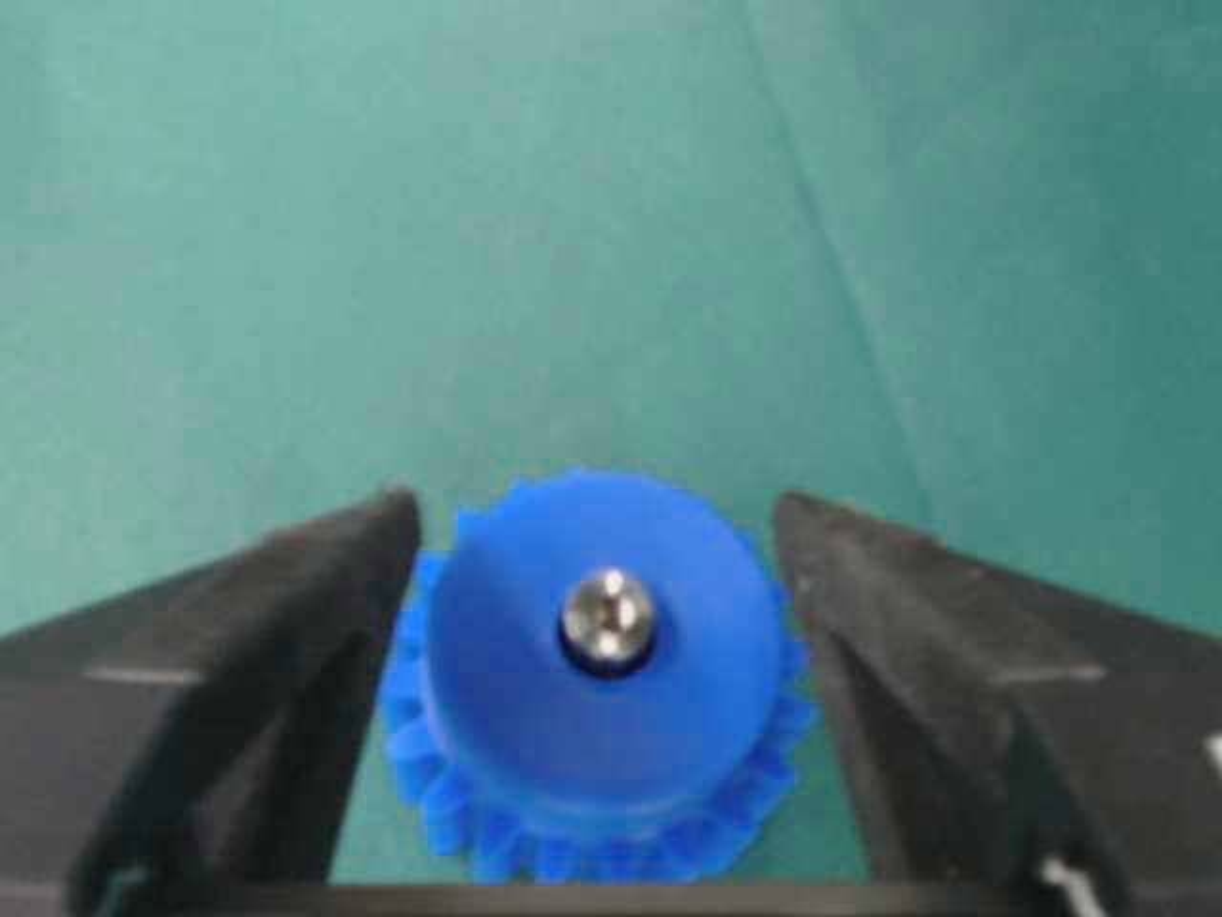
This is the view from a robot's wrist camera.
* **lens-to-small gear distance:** 0.162 m
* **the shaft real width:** 0.014 m
